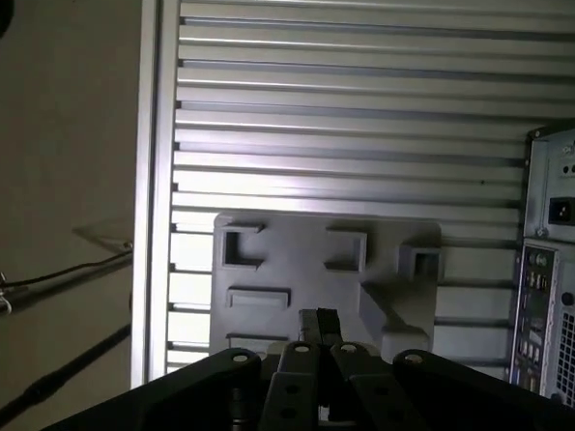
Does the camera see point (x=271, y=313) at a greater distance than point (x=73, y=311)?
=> no
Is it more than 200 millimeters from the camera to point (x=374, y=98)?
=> yes
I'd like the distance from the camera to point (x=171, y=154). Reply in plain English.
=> 372 millimeters from the camera.
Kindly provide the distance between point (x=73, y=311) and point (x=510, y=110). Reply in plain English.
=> Roughly 1255 millimeters.
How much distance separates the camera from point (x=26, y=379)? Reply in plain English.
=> 1176 millimeters from the camera.
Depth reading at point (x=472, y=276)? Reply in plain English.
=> Approximately 369 millimeters.
